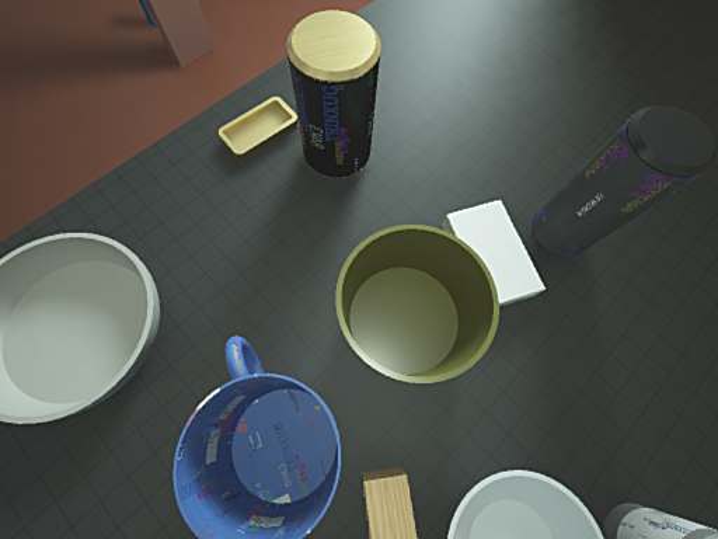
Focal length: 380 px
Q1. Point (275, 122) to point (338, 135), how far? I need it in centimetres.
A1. 11.0

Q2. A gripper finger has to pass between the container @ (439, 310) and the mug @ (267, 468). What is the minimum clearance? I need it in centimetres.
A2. 3.5

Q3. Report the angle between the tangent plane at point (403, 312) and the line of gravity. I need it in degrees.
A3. 90

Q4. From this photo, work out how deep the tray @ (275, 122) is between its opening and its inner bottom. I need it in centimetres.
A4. 0.8

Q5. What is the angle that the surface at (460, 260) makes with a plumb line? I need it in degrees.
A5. 5

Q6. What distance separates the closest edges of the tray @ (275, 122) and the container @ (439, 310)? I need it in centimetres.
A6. 16.4

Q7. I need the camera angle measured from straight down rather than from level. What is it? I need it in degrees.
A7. 20

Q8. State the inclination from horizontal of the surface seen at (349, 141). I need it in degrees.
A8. 90

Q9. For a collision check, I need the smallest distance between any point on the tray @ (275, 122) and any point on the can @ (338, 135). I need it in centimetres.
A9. 1.7

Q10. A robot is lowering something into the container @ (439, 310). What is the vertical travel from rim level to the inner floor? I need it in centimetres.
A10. 6.2

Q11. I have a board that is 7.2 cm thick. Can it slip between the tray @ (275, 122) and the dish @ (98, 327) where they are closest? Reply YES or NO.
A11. YES

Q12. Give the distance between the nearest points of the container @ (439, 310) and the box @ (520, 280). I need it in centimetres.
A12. 1.4

